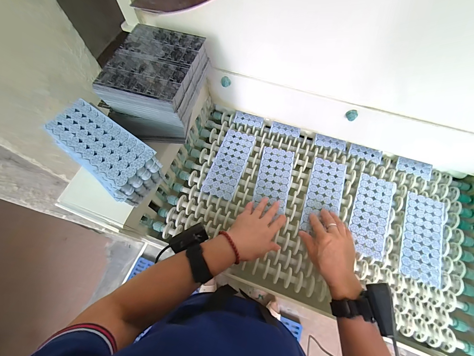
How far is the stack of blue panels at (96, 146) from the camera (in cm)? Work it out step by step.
Edges: (66, 109), (151, 189)
Real span ≈ 21.9 cm
Span in pixels = √((151 - 66)² + (189 - 109)²) = 117 px
Focal length ≈ 220 px
Depth = focal length · real span / span in pixels = 220 · 21.9 / 117 = 41.2 cm
